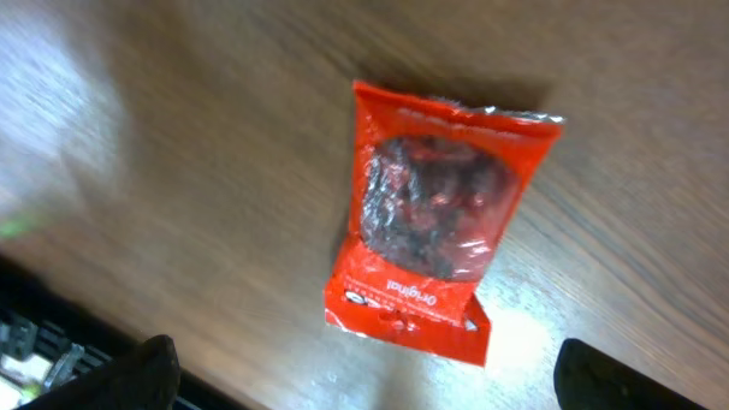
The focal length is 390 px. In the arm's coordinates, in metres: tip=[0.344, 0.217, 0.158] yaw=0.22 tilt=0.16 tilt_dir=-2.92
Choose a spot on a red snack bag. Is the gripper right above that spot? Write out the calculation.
Red snack bag: pixel (449, 156)
Going straight down, the gripper lands at: (405, 180)
Offset right in the picture ≈ 0.022 m
Offset up in the picture ≈ 0.013 m
Picture right, in the arm's axes = (cos(yaw), sin(yaw)) = (cos(0.22), sin(0.22)) = (0.976, 0.218)
Picture up, in the arm's axes = (-sin(yaw), cos(yaw)) = (-0.218, 0.976)
Move = offset right * picture right + offset up * picture up = 0.022 * (0.976, 0.218) + 0.013 * (-0.218, 0.976) = (0.019, 0.017) m
Goal = tip + move = (0.344, 0.217) + (0.019, 0.017) = (0.363, 0.234) m
Distance to move = sqrt(0.019^2 + 0.017^2) = 0.025 m
Lined up (within 0.02 m)? 0.025 >= 0.02, so no
